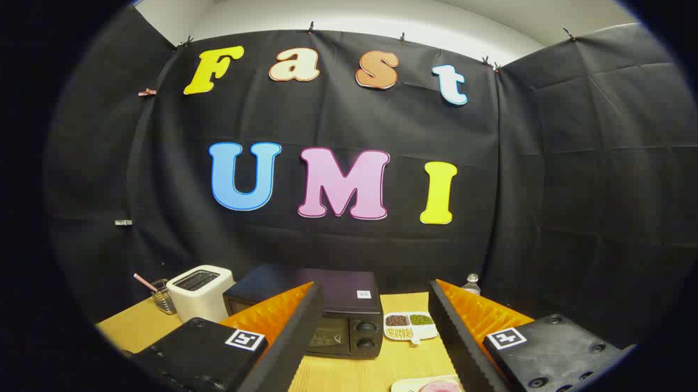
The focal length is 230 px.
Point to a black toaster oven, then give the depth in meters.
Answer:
(333, 311), 0.373 meters

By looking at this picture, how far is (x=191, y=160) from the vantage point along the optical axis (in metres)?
0.853

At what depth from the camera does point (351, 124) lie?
0.930m

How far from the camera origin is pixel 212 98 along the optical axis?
0.866 metres

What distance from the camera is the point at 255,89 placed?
0.889 metres

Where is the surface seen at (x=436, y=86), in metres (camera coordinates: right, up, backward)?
(0.432, 0.643, -0.991)

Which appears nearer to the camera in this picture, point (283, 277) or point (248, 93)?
point (283, 277)

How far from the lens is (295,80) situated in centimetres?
91.2

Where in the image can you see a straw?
(143,282)

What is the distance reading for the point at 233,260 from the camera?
0.863m

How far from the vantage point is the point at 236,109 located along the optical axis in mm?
879

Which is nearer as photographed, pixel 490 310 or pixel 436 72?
pixel 490 310

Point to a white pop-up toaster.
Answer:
(200,291)

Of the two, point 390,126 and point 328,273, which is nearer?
point 328,273

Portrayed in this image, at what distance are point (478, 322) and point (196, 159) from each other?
1103 mm

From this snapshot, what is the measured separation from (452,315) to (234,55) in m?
1.377

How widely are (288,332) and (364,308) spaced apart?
0.351 meters

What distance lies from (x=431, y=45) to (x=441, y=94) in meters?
0.436

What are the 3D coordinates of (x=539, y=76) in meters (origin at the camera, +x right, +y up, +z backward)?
(0.958, 0.714, -0.718)

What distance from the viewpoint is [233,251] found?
2.837 ft
